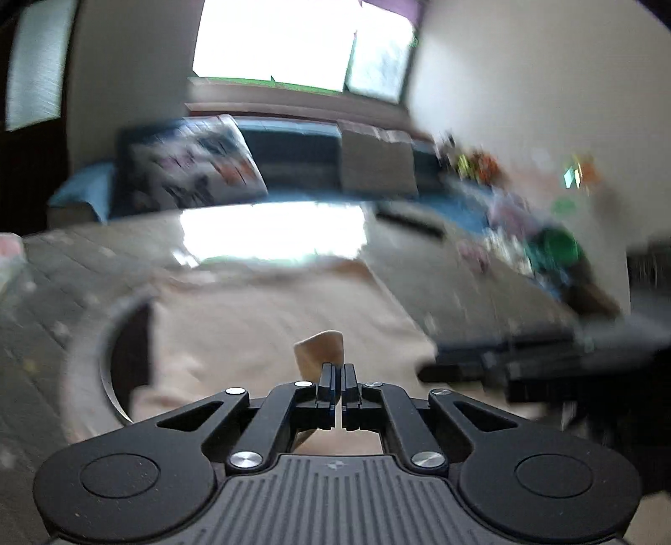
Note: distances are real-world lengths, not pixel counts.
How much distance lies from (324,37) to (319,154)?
1.410 metres

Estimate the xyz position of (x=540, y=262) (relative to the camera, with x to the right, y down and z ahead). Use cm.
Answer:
(109.1, -17.9, 142.6)

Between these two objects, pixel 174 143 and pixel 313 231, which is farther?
pixel 174 143

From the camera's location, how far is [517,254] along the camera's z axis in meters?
1.508

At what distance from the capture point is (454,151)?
235.9cm

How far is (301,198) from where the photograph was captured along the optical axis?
1679mm

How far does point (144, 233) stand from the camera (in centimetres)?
43.7

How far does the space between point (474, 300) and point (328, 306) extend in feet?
0.770

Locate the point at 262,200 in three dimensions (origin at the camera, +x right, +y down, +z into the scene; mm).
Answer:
(-392, -492, 1537)

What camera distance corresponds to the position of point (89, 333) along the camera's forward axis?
0.254 metres

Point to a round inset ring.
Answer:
(88, 336)

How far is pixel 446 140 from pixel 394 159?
2.314 feet

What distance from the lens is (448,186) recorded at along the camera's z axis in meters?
2.287

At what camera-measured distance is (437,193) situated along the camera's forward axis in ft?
7.744

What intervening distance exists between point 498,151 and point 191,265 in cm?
241.4

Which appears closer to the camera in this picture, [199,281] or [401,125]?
[199,281]

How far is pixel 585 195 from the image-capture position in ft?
4.661

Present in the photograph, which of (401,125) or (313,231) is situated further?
(401,125)
